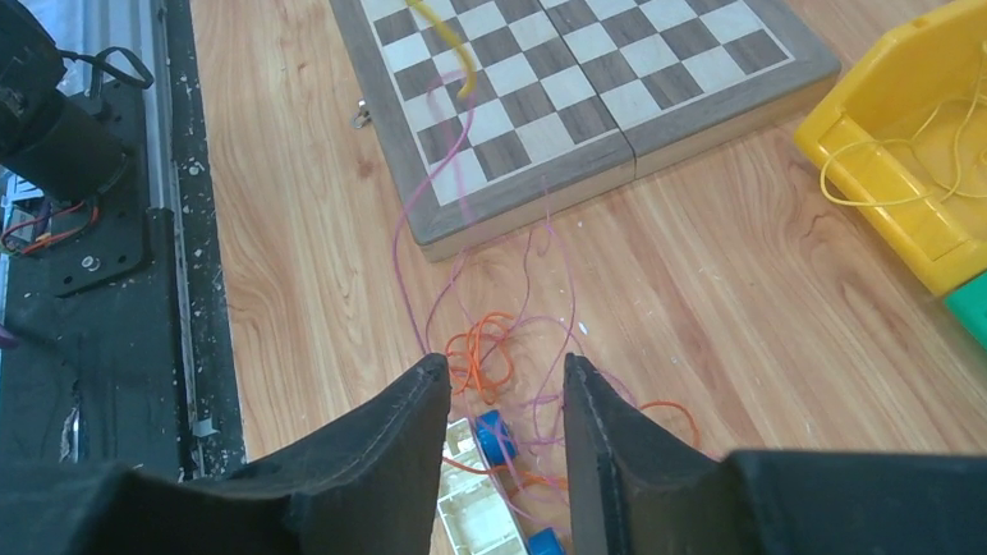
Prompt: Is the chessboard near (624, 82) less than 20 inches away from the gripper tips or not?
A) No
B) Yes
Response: B

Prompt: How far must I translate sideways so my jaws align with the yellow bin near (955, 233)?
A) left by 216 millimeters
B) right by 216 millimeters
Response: B

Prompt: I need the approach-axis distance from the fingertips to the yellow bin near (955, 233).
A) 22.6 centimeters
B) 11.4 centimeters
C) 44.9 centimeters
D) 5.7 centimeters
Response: B

